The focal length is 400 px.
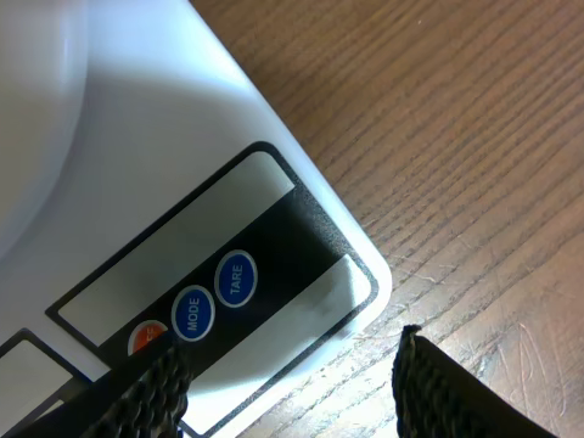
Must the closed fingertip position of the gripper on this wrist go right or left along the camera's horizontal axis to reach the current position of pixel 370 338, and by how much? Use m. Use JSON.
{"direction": "right", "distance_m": 0.026}

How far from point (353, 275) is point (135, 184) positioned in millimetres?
61

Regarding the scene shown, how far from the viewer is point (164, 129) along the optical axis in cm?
9.3

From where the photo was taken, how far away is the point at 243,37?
0.11 metres

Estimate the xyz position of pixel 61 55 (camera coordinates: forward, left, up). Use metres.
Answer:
(0.079, 0.046, 0.033)

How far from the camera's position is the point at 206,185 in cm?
9.7

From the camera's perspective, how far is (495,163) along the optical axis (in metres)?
0.13

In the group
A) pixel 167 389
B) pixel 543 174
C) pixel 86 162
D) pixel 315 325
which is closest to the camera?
pixel 167 389

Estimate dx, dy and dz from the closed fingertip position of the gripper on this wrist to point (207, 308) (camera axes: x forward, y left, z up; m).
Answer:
(0.007, 0.022, 0.011)

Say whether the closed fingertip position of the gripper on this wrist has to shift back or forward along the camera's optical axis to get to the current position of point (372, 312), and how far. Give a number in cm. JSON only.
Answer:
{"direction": "forward", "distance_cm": 1.9}

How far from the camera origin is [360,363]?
13.1 centimetres

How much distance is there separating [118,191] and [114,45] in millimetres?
33

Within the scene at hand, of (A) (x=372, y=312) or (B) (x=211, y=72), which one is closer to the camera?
(B) (x=211, y=72)

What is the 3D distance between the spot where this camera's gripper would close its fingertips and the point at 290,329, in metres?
0.01

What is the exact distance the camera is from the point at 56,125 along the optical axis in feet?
0.27

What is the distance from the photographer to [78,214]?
0.301ft

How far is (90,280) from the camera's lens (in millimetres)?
95

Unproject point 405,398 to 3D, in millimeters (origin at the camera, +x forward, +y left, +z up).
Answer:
(73, -21, -33)

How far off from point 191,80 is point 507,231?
0.11m

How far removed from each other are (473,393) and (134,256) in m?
0.08

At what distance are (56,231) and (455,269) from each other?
4.64 inches

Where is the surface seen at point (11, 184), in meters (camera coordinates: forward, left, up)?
(0.079, 0.056, 0.007)

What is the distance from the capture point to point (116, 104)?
0.09 m

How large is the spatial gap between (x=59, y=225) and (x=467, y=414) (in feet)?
0.30

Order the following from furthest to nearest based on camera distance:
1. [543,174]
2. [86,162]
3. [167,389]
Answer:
[543,174] → [86,162] → [167,389]

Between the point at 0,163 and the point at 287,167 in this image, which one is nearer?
the point at 0,163

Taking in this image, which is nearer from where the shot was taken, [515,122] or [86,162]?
[86,162]
